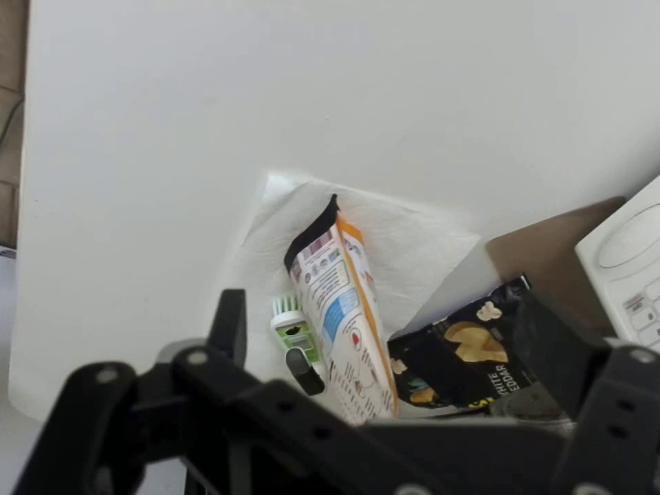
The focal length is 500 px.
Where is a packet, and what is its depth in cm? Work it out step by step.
Pixel: (456, 366)
Opposite edges: (451, 314), (492, 402)
Span in pixels = sqrt((492 - 451)^2 + (402 - 314)^2) = 97 px
Actual span ≈ 9.8 cm
Depth = focal length * actual span / span in pixels = 500 * 9.8 / 97 = 50.5 cm
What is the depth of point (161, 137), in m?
0.337
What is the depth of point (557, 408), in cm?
54.6
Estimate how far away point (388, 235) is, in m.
0.411
